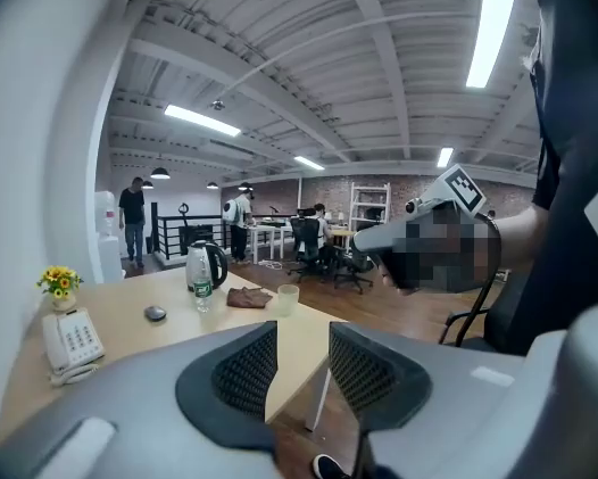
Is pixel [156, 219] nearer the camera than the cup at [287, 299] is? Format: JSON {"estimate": false}
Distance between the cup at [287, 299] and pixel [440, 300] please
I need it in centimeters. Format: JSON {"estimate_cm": 274.9}
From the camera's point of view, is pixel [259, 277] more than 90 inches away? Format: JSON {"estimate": true}
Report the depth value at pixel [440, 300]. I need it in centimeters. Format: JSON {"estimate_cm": 208.0}
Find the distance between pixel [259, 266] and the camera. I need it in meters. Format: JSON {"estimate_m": 3.314}
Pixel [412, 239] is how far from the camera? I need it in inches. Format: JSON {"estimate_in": 6.9}
